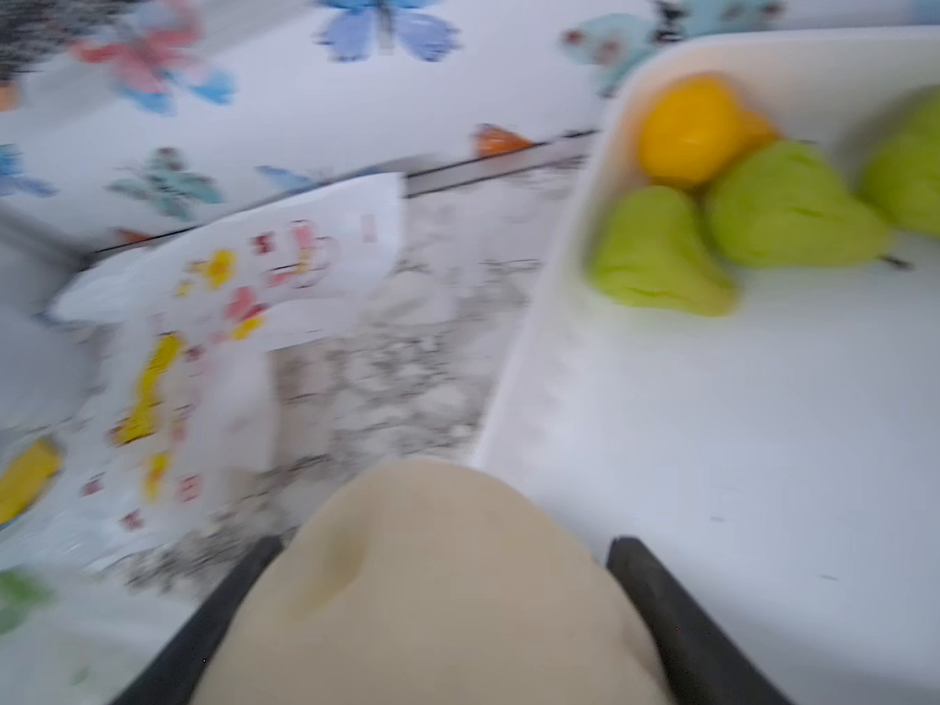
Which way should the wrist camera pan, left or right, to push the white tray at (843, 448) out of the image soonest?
Left

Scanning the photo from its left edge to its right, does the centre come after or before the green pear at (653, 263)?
Before

